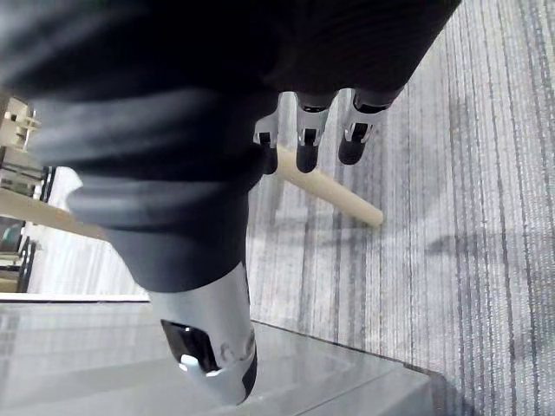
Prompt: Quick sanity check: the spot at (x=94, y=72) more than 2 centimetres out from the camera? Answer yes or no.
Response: Yes.

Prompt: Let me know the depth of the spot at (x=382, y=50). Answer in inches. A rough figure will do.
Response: About 3 inches.

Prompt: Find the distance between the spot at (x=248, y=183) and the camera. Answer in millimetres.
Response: About 52 millimetres.

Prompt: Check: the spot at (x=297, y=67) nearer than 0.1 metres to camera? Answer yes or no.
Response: Yes.

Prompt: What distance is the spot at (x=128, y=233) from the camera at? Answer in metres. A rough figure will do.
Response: About 0.05 metres.

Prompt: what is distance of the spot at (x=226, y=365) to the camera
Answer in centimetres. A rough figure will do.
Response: About 6 centimetres.

